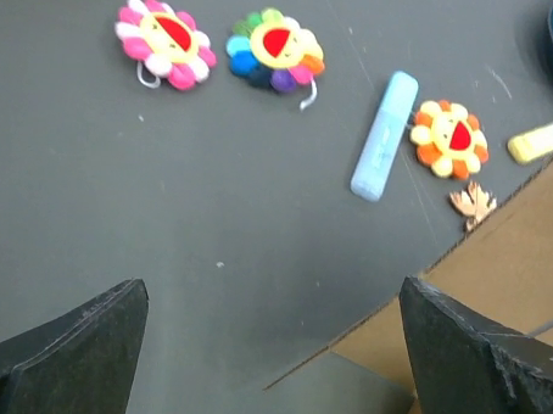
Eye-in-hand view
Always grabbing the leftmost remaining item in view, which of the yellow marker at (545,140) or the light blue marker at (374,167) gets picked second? the yellow marker
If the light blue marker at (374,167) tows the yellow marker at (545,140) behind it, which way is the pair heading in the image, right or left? left
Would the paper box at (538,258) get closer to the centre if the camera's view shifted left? no
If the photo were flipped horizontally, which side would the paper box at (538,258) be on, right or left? left
